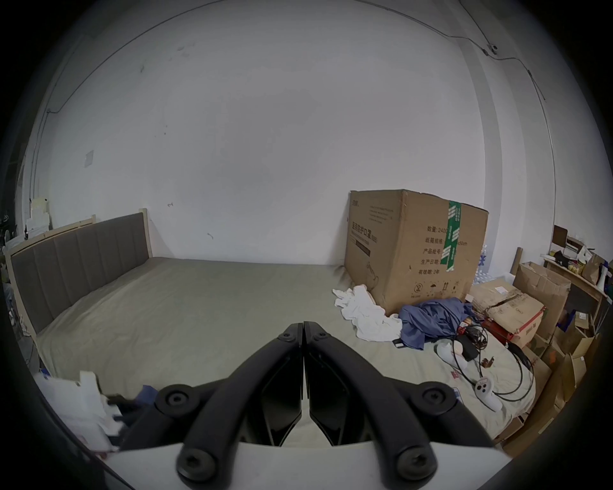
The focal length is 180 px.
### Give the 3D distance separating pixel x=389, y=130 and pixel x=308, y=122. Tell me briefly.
The estimated distance from pixel x=308, y=122 to pixel x=389, y=130 is 21.6 inches.

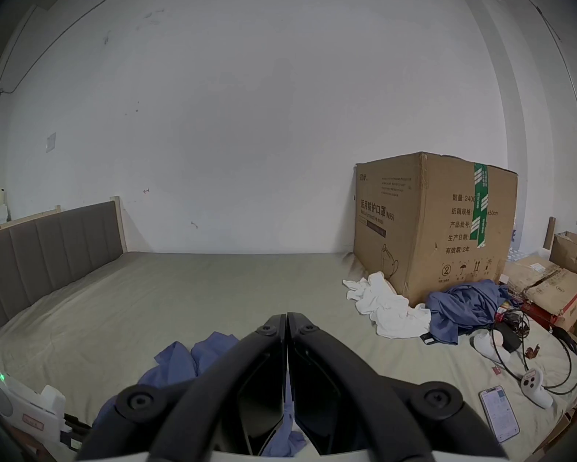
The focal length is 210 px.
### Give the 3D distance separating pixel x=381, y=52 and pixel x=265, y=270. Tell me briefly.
The estimated distance from pixel x=265, y=270 to pixel x=381, y=52 is 56.0 inches.

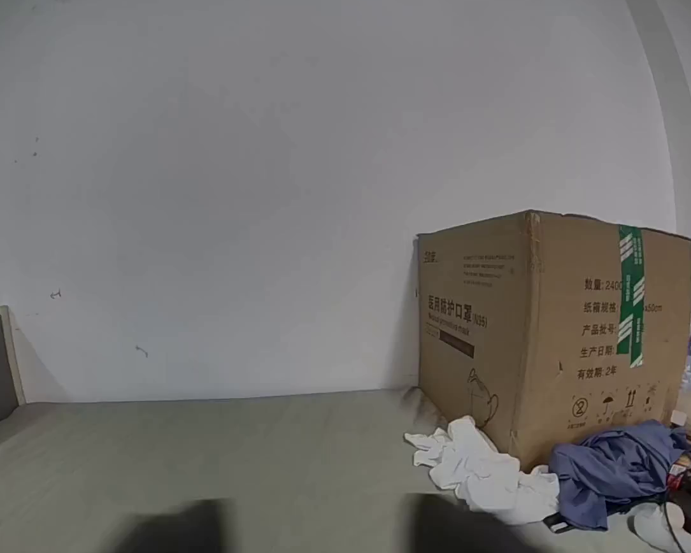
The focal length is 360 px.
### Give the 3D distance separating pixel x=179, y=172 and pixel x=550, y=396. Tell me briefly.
The estimated distance from pixel x=550, y=396 to pixel x=179, y=172 is 45.8 inches.

